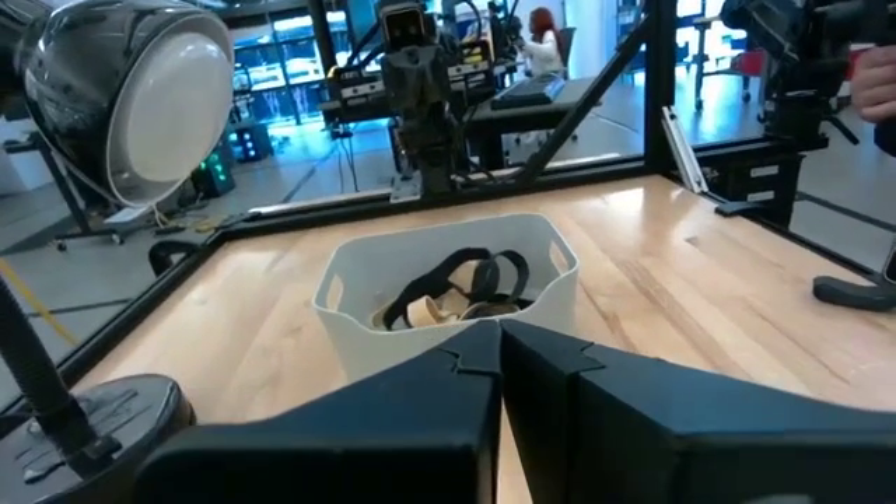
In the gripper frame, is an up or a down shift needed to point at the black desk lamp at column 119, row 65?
It's up in the gripper's frame.
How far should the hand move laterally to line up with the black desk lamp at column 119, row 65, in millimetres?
Best guess: 186 millimetres to the left.
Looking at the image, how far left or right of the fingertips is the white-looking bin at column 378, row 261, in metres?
It comes to 0.081 metres to the left.
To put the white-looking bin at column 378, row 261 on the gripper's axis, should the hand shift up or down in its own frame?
Move the gripper down.
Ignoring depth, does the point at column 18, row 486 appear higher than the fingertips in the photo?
No.
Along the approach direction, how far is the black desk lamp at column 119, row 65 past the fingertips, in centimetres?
15.9 centimetres in the pointing direction.
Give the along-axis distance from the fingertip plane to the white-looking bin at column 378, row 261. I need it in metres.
It's 0.312 metres.
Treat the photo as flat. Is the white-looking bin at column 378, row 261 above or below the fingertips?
The white-looking bin at column 378, row 261 appears above the fingertips in the photo.
